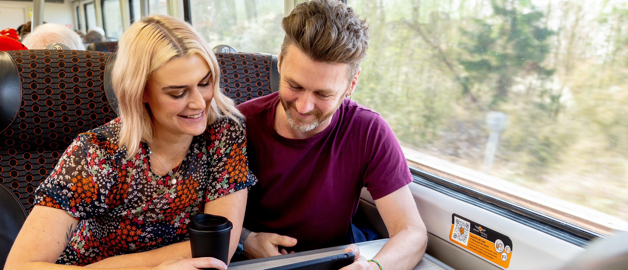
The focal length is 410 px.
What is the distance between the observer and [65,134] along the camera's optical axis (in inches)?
57.4

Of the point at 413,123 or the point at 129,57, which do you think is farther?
the point at 413,123

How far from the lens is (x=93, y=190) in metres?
1.11

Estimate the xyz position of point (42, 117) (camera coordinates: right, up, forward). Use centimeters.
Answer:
(-94, 6, 142)

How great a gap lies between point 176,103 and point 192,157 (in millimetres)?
216

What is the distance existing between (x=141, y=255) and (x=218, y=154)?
0.37 metres

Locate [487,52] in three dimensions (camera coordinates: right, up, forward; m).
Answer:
(0.62, 0.30, 1.46)

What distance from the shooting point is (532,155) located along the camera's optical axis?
1337 mm

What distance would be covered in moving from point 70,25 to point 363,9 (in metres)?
11.8

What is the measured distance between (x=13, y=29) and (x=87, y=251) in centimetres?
353

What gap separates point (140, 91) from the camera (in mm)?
1138

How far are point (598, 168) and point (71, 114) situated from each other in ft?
5.59

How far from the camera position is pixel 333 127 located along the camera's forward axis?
1462 mm

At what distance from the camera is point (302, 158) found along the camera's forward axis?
145 cm

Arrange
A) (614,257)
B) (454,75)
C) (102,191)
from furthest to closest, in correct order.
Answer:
(454,75) > (102,191) > (614,257)

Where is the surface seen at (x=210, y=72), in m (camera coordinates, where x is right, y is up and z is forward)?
(-0.31, 0.19, 1.22)

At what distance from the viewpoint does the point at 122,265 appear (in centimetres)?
114

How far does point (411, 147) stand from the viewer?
6.26 feet

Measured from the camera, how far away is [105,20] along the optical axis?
930 cm

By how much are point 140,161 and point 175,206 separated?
0.17 meters

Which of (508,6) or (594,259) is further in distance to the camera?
(508,6)

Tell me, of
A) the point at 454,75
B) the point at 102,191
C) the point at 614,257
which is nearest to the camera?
the point at 614,257

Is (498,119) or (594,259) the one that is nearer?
(594,259)
